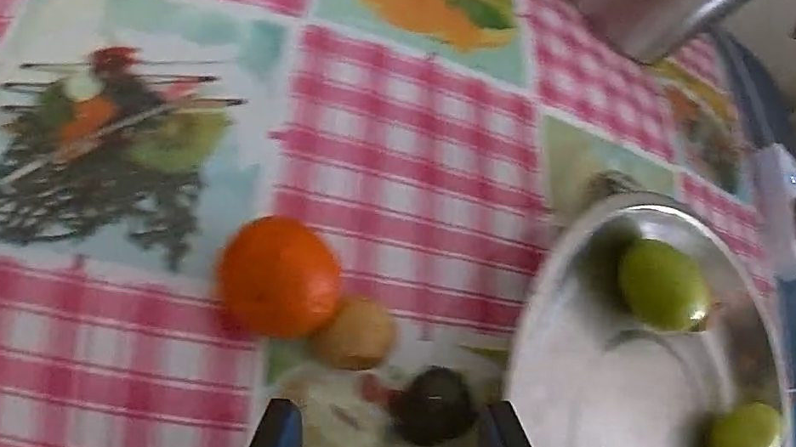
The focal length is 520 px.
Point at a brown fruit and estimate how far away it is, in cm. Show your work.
Location: (354, 332)
Edges: (333, 367), (383, 308)
Size in the image = √((383 − 333)² + (367 − 308)²) = 77 px
True size ≈ 2.4 cm
Distance = focal length × true size ÷ size in the image = 520 × 2.4 ÷ 77 = 16.2 cm
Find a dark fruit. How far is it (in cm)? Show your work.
Location: (432, 406)
Edges: (392, 422), (472, 392)
Size in the image = √((472 − 392)² + (422 − 392)²) = 85 px
True size ≈ 2.8 cm
Distance = focal length × true size ÷ size in the image = 520 × 2.8 ÷ 85 = 17.1 cm
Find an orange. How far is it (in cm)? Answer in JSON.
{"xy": [278, 277], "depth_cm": 14.0}
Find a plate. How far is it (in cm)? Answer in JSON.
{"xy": [533, 323], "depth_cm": 17.0}
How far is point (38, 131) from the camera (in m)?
0.146
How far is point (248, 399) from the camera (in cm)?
15.6
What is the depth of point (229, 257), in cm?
14.2
